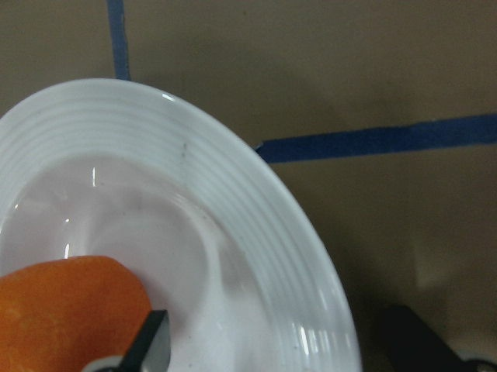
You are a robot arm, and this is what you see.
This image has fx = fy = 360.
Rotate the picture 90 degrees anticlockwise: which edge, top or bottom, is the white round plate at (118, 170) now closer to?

Bottom

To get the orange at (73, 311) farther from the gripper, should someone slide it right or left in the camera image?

Left

